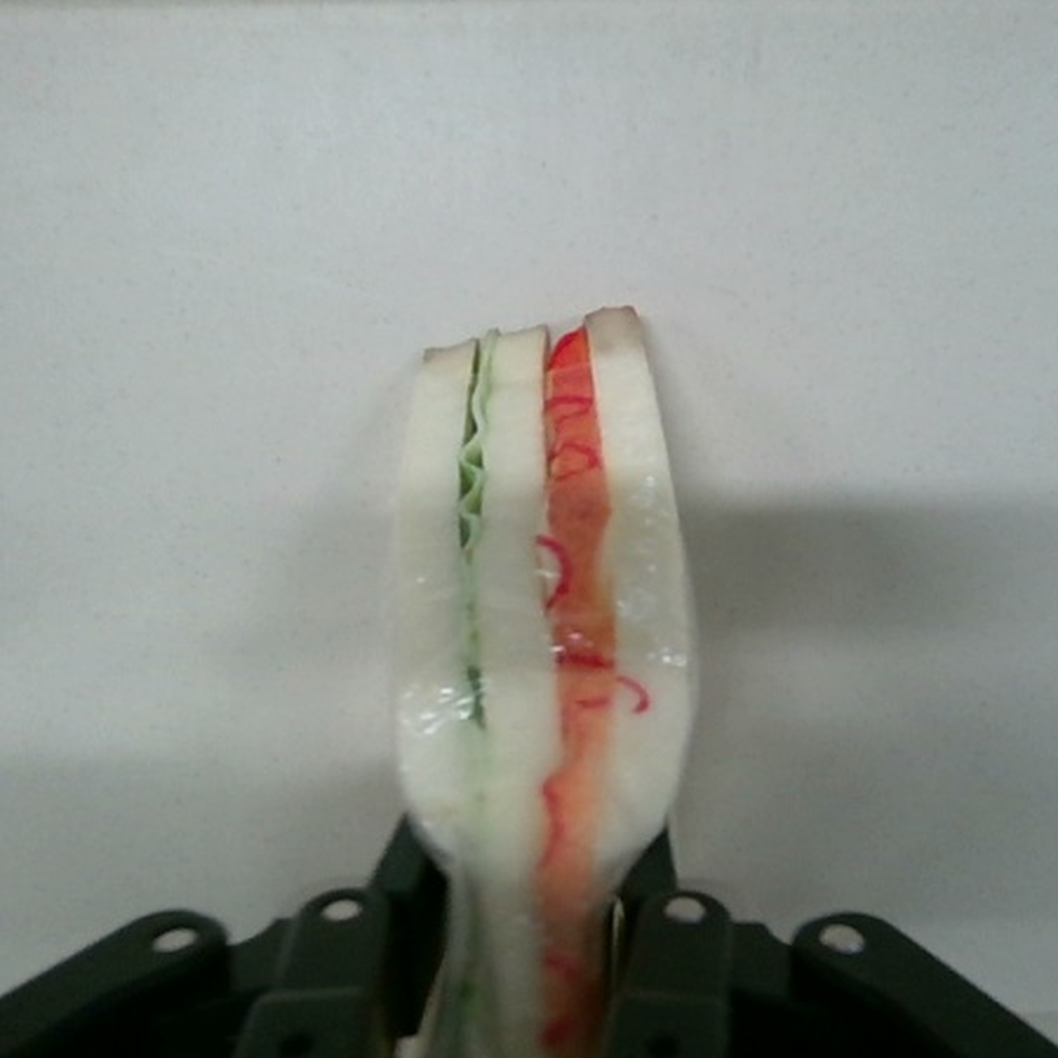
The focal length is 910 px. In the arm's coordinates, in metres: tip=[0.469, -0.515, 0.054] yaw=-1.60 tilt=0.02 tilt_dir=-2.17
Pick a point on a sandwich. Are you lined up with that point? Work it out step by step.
Sandwich: pixel (541, 699)
Spot straight below the gripper: (540, 835)
Offset right in the picture ≈ 0.002 m
Offset up in the picture ≈ 0.033 m
Picture right, in the arm's axes = (cos(yaw), sin(yaw)) = (cos(-1.60), sin(-1.60)) = (-0.029, -1.000)
Picture up, in the arm's axes = (-sin(yaw), cos(yaw)) = (1.000, -0.029)
Move = offset right · picture right + offset up · picture up = 0.002 · (-0.029, -1.000) + 0.033 · (1.000, -0.029) = (0.033, -0.003) m
Target = tip + move = (0.469, -0.515) + (0.033, -0.003) = (0.502, -0.518) m
Length of the move = √(0.033² + (-0.003)²) = 0.033 m
Lined up (within 0.02 m)? 0.033 ≥ 0.02, so no
